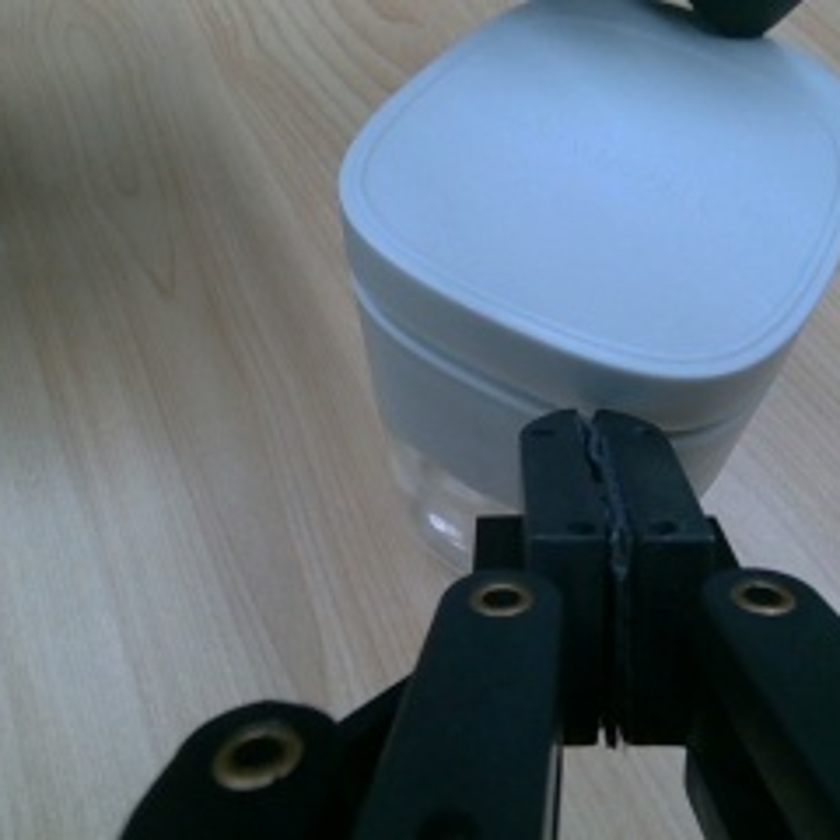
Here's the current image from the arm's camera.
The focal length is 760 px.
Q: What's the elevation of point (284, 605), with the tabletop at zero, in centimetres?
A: ~0.0 cm
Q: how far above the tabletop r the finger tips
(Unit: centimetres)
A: ~10.1 cm
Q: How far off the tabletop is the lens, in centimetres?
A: ~20.2 cm
